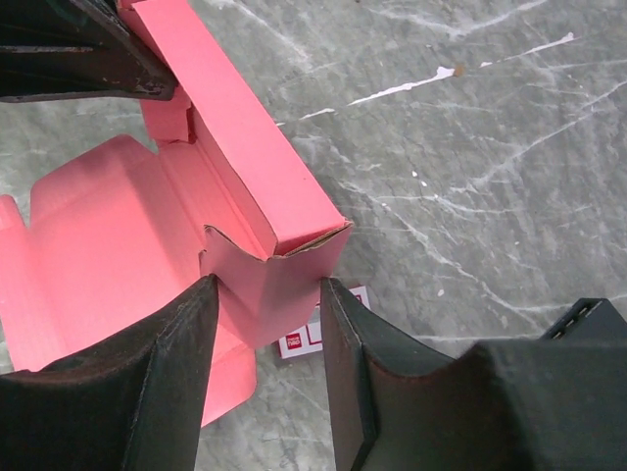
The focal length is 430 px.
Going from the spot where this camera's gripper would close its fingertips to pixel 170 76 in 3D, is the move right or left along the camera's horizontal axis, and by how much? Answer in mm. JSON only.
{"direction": "left", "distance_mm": 50}

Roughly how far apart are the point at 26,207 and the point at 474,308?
33.7 centimetres

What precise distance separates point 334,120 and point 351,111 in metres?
0.016

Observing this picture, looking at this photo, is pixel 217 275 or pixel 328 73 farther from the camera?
pixel 328 73

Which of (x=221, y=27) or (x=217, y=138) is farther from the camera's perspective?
(x=221, y=27)

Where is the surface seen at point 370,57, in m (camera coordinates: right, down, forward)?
(0.046, -0.144, 0.346)

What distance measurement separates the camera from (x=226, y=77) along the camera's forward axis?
146 mm

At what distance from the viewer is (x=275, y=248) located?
0.116 meters

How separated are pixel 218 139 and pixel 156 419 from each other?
0.270 feet

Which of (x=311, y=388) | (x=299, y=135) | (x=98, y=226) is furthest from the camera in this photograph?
(x=299, y=135)

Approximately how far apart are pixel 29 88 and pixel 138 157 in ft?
0.219

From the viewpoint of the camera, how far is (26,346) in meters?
0.188

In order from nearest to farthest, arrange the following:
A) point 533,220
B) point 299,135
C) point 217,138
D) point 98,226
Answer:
1. point 217,138
2. point 98,226
3. point 299,135
4. point 533,220

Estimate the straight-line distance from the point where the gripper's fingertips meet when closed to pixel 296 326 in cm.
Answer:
2.3

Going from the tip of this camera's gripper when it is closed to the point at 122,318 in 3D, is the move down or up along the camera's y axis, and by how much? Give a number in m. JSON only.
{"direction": "down", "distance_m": 0.020}

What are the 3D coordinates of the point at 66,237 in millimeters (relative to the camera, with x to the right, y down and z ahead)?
(-127, 1, 209)

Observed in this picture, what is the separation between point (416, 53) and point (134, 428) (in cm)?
35.7

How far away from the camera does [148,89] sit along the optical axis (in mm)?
191

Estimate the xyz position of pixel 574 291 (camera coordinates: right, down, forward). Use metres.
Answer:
(0.205, 0.044, 0.347)

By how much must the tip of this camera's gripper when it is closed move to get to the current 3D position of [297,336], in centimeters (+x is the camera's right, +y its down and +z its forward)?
(0.4, 5.1, 14.3)

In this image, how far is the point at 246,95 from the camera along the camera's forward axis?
143 millimetres

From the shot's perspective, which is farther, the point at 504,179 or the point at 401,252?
the point at 504,179

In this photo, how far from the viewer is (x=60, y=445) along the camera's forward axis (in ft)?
0.165

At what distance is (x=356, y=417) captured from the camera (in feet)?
0.254

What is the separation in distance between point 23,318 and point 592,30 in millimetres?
480

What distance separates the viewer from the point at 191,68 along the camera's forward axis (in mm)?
145

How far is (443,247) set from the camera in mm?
334
